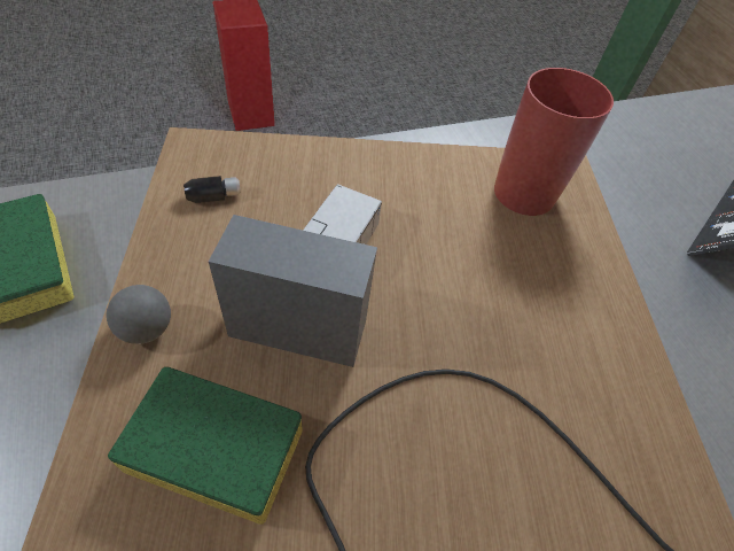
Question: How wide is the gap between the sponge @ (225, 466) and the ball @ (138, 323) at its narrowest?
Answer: 3.0 cm

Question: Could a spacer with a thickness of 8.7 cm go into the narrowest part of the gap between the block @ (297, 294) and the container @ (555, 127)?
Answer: yes

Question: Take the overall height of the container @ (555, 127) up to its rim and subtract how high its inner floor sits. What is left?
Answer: 10.2 cm

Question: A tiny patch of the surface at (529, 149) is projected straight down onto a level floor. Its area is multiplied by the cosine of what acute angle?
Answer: 88 degrees

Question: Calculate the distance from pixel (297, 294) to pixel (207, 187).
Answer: 17.5 cm

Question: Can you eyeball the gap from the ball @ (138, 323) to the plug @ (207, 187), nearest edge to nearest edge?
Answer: 10.0 cm

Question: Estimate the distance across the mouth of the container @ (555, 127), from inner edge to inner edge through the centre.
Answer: 6.3 cm

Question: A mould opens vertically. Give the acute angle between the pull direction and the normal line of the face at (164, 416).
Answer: 0 degrees

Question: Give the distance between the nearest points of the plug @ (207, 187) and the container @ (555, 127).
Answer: 22.8 cm

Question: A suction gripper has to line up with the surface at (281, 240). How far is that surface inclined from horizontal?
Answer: 0 degrees

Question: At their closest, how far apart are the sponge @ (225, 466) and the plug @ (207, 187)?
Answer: 16.1 cm

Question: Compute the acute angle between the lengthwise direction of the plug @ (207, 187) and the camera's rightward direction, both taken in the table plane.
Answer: 15 degrees

